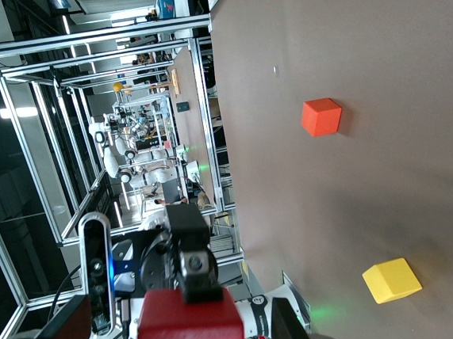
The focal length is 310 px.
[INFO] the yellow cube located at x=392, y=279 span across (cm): 6.9
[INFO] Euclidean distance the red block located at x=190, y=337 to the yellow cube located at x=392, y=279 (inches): 16.4
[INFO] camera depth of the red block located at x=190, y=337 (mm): 150
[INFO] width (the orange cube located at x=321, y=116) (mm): 67
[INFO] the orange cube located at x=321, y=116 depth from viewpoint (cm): 53.3
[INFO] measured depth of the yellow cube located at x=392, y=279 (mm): 448
